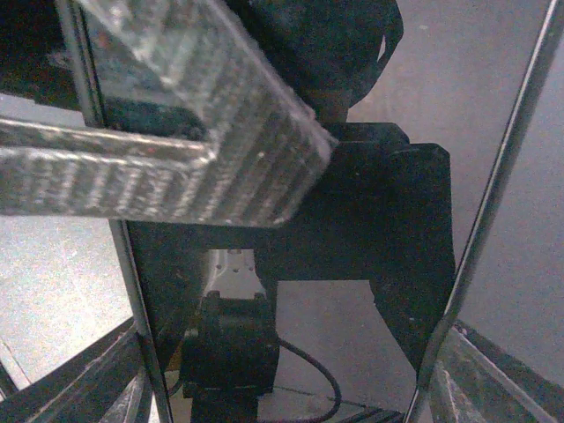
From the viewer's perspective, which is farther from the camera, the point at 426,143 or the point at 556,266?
the point at 556,266

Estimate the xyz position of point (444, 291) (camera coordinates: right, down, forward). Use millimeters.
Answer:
(40, 19, 83)

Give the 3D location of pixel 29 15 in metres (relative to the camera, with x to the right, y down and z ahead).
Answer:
(-0.055, -0.044, 0.076)

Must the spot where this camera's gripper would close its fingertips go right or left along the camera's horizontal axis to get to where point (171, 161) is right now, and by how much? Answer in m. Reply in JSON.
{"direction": "left", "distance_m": 0.017}

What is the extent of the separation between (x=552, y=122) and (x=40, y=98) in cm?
33.4

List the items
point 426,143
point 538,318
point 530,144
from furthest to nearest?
point 530,144 > point 538,318 > point 426,143

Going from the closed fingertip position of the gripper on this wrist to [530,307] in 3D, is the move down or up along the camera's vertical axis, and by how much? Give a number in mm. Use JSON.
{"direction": "down", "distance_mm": 31}

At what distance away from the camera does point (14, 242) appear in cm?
23.4

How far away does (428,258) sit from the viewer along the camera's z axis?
0.083 meters

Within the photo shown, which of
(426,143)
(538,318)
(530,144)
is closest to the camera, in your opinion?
(426,143)

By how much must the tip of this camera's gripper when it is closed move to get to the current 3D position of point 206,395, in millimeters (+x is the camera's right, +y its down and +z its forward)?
(-23, 19, 2)

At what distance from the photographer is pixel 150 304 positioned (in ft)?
0.271

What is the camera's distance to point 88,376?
6.3 cm

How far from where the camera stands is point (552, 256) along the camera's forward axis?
238 mm

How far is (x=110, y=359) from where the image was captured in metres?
0.071

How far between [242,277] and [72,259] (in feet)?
0.642

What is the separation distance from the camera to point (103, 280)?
0.228 m

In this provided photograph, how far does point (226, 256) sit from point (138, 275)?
0.067ft

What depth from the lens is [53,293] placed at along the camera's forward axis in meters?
0.225

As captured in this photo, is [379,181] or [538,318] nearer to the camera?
[379,181]

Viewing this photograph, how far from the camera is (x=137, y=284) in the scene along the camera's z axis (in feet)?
0.258

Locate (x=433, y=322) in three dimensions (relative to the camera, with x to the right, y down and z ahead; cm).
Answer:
(3.9, 2.8, 8.6)

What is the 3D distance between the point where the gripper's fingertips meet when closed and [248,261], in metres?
0.025

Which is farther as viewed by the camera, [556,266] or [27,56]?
[556,266]

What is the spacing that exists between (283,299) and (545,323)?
0.227m

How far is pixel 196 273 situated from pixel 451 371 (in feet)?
0.208

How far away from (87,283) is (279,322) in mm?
186
